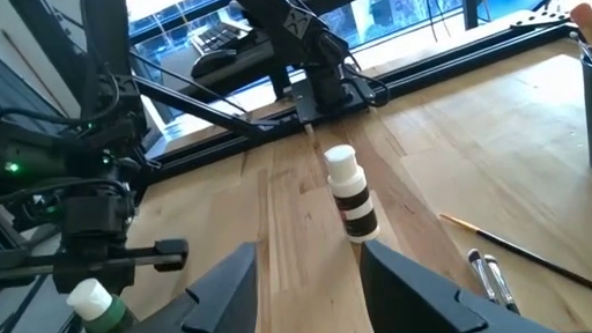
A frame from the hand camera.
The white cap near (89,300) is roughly 3.0 cm across.
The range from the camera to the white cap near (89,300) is 29.5 cm.
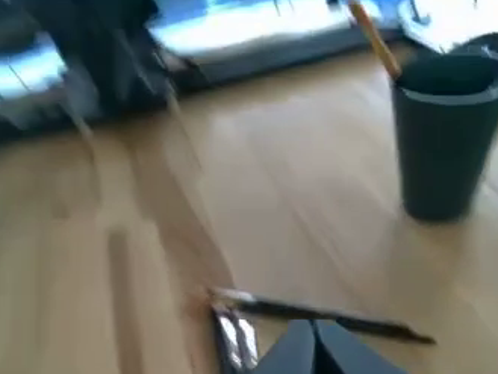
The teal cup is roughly 6.2 cm across.
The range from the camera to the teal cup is 35.4 cm.
